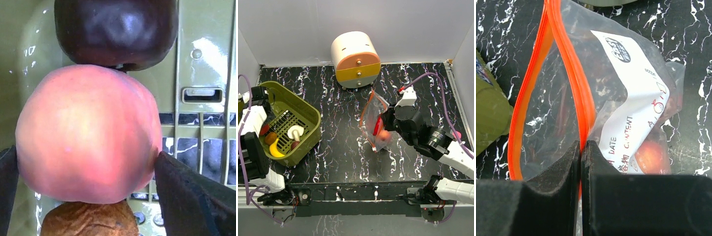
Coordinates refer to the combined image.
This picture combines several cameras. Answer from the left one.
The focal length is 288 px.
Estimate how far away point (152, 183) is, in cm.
20.1
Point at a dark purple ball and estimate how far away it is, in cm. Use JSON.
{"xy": [116, 13], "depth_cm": 12.7}
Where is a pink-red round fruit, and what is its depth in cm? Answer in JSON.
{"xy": [87, 134], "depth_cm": 12.2}
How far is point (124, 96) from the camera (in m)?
0.130
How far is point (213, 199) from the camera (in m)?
0.083
